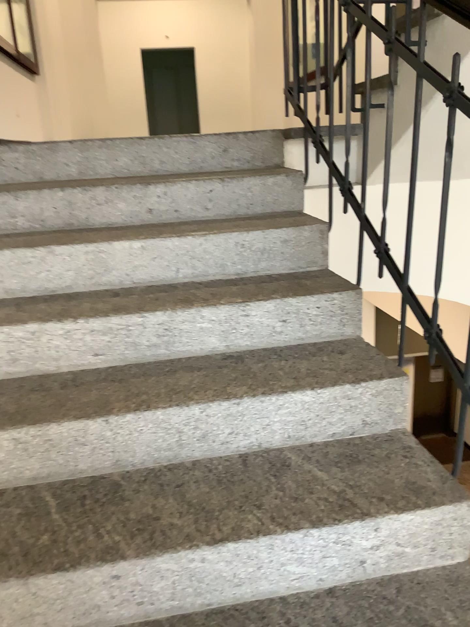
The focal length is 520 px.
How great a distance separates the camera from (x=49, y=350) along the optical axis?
1.48 m

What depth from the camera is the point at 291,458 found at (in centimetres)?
129

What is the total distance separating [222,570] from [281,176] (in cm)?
156

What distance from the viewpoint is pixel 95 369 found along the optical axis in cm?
149

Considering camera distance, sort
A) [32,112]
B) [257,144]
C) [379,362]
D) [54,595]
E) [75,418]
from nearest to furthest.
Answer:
[54,595] → [75,418] → [379,362] → [257,144] → [32,112]

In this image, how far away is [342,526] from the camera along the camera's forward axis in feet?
3.54

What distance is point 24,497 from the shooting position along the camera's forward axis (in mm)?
1195

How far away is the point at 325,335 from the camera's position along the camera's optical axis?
1.60 m

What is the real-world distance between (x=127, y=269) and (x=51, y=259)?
24cm

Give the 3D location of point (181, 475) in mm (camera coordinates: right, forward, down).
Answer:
(-126, 1242, 403)

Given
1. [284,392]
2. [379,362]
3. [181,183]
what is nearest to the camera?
[284,392]

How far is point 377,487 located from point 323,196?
144cm

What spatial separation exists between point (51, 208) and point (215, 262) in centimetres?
66

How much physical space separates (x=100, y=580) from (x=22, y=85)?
15.3 ft

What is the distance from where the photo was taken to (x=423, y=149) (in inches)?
81.9

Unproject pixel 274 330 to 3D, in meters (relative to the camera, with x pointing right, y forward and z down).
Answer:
(0.12, 1.57, 0.07)

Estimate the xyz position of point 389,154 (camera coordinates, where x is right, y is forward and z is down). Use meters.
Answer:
(0.65, 2.18, -0.64)

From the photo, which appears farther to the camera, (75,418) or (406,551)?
(75,418)

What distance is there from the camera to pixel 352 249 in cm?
245

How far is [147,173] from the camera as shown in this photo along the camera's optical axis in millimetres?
2109

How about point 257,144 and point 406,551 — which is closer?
point 406,551

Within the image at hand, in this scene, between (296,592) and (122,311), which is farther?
(122,311)

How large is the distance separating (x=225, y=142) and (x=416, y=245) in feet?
3.28
